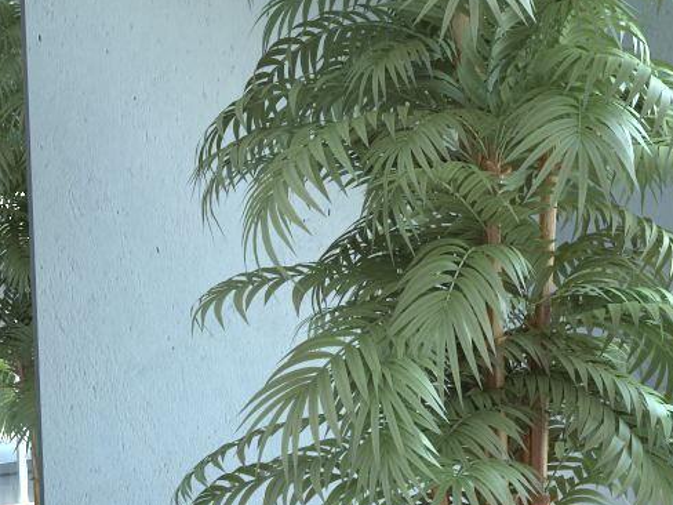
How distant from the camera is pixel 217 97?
2804 mm

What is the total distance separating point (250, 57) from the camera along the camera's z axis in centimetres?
285

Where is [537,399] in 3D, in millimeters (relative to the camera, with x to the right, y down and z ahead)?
(294, 218, 1849)

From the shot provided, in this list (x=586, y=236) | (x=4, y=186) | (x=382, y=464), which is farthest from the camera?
(x=4, y=186)

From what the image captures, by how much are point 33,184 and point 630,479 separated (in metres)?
1.46

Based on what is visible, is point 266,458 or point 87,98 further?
point 266,458

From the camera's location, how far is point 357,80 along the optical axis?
1.76 m

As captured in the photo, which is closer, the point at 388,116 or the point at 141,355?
the point at 388,116

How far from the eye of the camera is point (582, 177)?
145 centimetres

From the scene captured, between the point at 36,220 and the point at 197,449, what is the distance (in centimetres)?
64

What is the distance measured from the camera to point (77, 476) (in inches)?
103

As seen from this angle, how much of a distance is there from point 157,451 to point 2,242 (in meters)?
0.59

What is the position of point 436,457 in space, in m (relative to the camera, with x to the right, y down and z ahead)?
(0.13, 0.27, 1.63)

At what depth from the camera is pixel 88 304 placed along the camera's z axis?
2631mm

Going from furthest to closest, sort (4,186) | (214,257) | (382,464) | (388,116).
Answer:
(214,257), (4,186), (388,116), (382,464)

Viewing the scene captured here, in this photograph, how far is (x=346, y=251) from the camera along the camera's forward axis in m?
2.05

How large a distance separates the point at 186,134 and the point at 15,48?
43cm

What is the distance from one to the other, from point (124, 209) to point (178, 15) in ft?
1.50

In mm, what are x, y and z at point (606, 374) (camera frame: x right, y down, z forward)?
(365, 168, 1722)

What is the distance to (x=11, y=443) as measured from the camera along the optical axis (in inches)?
100

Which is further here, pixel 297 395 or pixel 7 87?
pixel 7 87

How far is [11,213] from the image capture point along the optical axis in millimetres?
2555

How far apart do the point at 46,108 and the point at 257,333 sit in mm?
717
